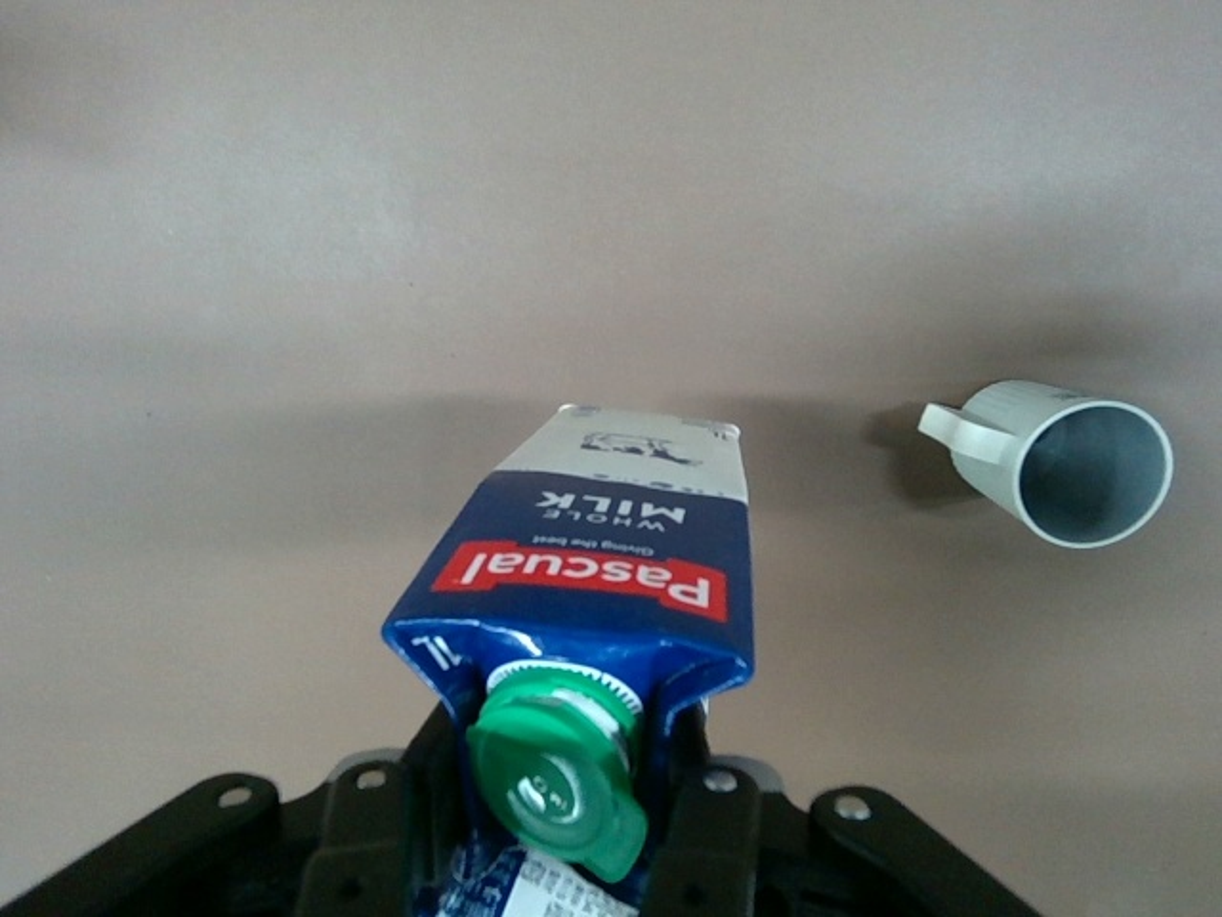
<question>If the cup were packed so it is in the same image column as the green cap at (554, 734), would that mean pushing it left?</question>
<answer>Yes</answer>
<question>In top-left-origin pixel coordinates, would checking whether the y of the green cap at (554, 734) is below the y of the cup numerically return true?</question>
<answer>No</answer>
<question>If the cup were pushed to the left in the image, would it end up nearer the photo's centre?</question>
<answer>Yes</answer>
